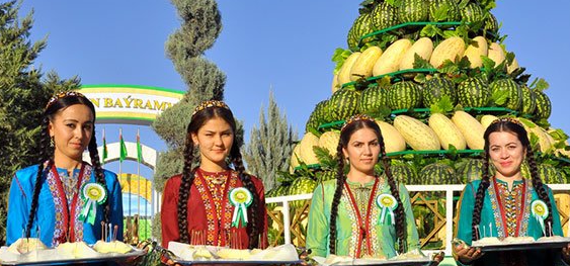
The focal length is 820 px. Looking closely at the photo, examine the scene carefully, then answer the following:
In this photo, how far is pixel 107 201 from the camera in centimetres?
462

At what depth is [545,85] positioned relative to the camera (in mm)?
11334

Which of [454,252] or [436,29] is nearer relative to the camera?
[454,252]

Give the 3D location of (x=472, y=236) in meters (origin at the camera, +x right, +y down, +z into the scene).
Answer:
(1.12, 0.62, 4.89)

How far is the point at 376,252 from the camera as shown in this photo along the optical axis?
488 cm

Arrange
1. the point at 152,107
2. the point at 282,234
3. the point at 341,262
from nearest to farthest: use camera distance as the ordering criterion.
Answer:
the point at 341,262 < the point at 282,234 < the point at 152,107

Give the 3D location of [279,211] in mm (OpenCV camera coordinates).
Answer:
(-59, 928, 9630)

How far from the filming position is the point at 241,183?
4.79 metres

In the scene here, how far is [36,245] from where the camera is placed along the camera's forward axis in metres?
4.02

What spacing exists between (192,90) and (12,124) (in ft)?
23.3

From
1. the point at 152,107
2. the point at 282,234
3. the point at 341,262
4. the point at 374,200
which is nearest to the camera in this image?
the point at 341,262

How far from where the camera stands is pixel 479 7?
1134 cm

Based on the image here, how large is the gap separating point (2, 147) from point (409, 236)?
8.04 meters

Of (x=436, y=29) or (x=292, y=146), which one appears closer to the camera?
(x=436, y=29)

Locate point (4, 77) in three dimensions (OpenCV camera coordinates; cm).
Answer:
(-398, -79, 1167)

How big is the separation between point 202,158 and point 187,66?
13825 mm

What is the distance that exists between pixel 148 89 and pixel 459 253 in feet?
71.1

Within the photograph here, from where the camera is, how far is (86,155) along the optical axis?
23.5 meters

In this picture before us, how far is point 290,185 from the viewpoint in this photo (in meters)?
10.7

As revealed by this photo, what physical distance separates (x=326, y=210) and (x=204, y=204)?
0.80 m

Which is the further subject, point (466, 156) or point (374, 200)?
point (466, 156)

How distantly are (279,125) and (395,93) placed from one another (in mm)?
15949

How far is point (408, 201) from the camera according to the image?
515 centimetres
